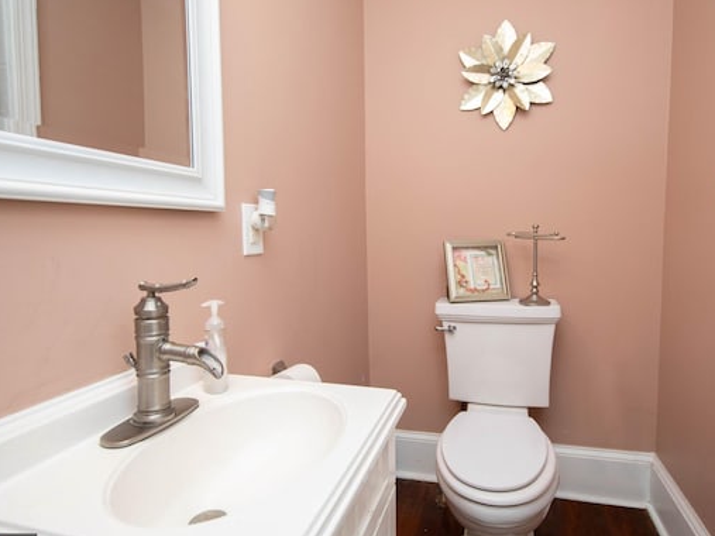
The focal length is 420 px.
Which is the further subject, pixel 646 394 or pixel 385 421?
pixel 646 394

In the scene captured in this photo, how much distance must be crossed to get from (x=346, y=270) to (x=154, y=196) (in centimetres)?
97

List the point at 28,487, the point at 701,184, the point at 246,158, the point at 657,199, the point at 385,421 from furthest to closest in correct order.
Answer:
the point at 657,199 → the point at 701,184 → the point at 246,158 → the point at 385,421 → the point at 28,487

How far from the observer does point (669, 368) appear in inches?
57.9

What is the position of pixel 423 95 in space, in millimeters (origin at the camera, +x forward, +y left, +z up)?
(1775, -290, 745)

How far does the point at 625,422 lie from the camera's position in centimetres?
163

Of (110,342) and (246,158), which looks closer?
(110,342)

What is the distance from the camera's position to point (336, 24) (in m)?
1.55

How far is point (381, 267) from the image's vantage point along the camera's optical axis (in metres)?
1.89

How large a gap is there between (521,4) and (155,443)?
1898mm

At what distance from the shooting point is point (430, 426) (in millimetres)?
1879

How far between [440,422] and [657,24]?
6.01 feet

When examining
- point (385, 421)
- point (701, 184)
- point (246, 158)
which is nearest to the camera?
point (385, 421)

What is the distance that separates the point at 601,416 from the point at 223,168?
170 centimetres

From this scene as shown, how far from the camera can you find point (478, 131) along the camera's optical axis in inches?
67.3

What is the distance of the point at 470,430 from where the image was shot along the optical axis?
1378 mm

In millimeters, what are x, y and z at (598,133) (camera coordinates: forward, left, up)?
(1570, -954, 532)

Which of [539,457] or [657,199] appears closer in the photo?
[539,457]

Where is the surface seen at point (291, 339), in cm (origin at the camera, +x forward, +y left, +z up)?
(127, 19, -21)

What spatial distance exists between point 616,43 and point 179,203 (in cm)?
169

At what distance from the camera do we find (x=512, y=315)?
1.51 m

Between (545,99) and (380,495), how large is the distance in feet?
5.09

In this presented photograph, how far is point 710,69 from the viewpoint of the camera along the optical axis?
1.19 meters
